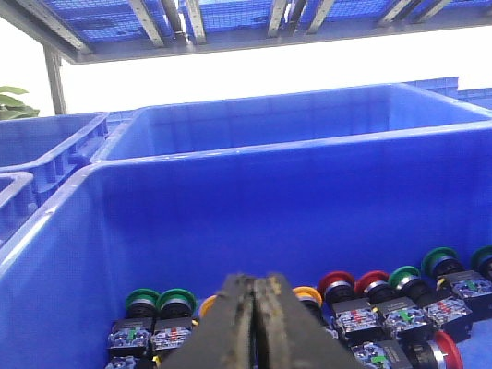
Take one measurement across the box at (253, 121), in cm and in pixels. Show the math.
Physical size ~ 44.4 cm
Opposite edges: (109, 135), (459, 102)
Size in pixels = sqrt((459 - 109)**2 + (135 - 102)**2) = 352 px
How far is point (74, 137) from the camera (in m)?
0.56
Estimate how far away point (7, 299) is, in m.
0.25
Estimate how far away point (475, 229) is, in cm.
47.0
